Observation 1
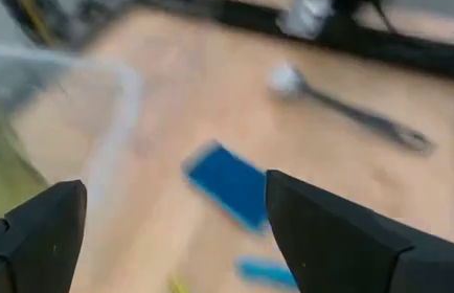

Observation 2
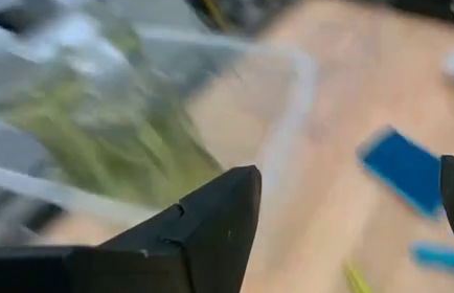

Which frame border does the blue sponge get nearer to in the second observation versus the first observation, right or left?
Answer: right
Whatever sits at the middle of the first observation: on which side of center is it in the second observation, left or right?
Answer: right
